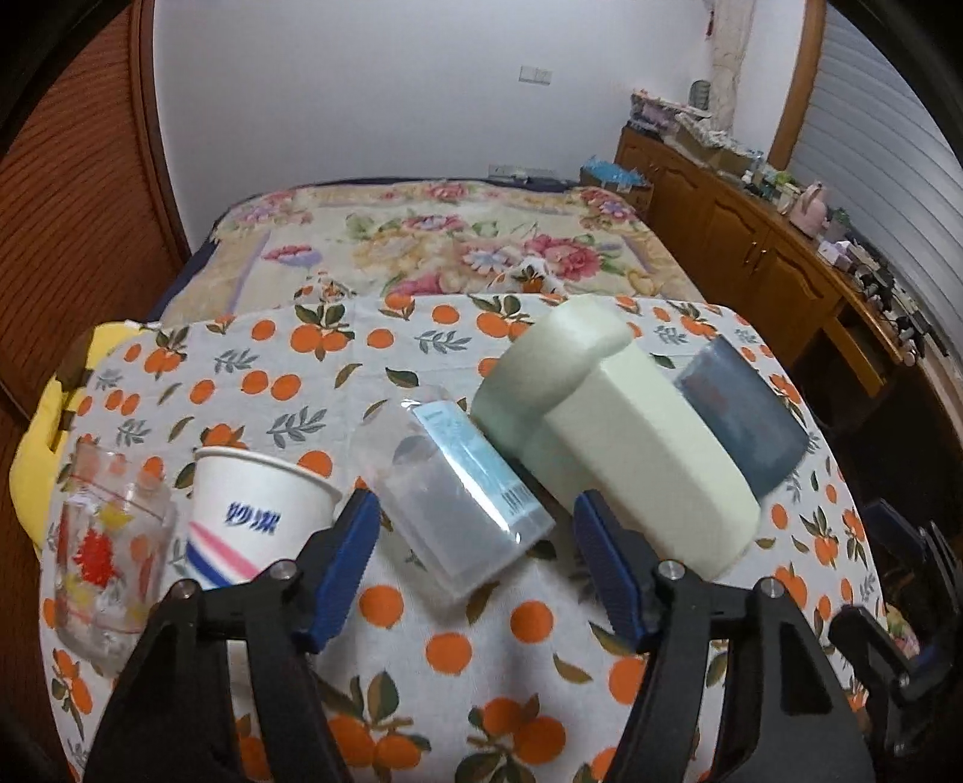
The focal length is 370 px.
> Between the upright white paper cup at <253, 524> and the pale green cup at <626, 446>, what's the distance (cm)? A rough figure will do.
Approximately 14 centimeters.
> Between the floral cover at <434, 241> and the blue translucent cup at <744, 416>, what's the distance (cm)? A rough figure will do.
Approximately 80 centimeters.
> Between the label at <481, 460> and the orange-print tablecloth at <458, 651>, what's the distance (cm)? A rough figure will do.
Approximately 9 centimeters.
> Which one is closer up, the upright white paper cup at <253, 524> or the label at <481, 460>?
The upright white paper cup.
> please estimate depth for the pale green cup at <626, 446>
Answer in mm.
The camera is 133 millimeters from the pale green cup at <626, 446>.
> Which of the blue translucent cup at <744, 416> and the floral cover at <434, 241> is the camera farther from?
The floral cover is more distant.
